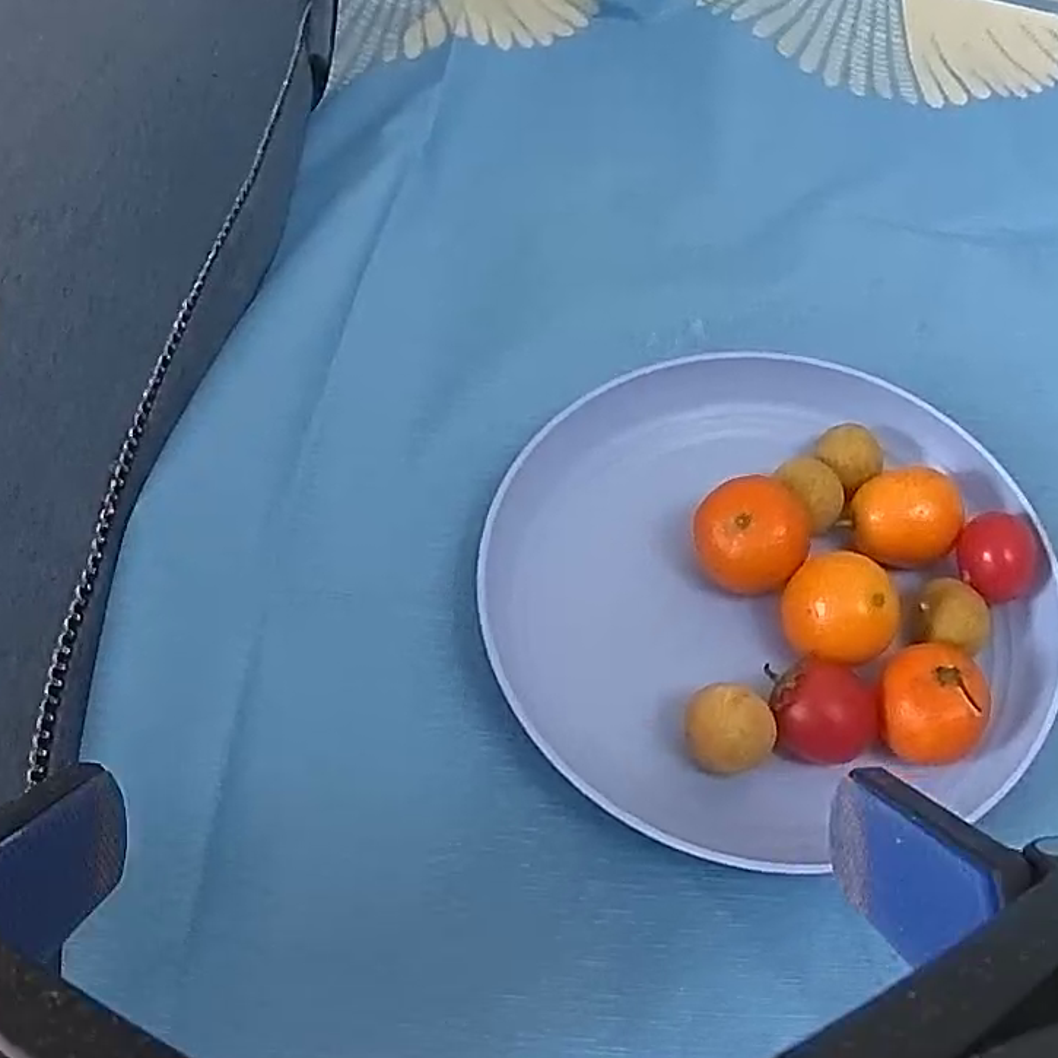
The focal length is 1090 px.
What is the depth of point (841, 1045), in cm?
6.5
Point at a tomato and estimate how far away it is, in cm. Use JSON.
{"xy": [997, 549], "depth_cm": 32.8}
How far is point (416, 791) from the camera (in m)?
0.319
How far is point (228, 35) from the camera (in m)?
0.439
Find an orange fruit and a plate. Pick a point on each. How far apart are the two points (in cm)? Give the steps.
Orange fruit: at (844, 609), depth ~ 31.7 cm
Plate: at (607, 629), depth ~ 34.5 cm
Difference in the image plane ~ 7.0 cm
Depth difference = 34.5 - 31.7 = 2.8 cm
Total distance = sqrt(difference in the image plane**2 + depth difference**2) = sqrt(7.0**2 + 2.8**2) = 7.5 cm
